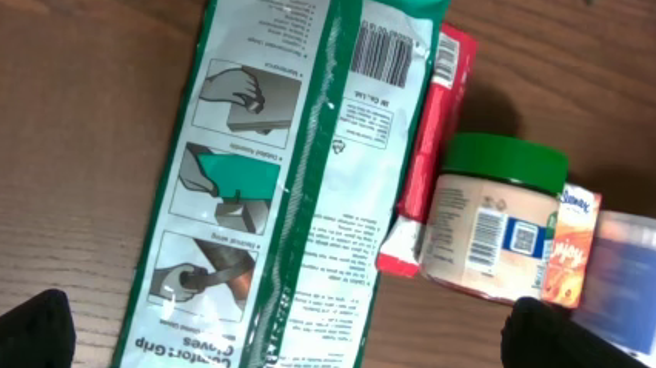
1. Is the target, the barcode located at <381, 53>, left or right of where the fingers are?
right
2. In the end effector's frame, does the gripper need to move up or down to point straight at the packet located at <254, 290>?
down
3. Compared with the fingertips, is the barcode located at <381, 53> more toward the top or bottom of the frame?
Top
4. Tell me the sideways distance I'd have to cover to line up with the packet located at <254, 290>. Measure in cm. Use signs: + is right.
-2.1
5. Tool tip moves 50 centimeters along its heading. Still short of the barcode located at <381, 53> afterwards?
No
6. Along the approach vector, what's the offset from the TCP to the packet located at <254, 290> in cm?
13.4
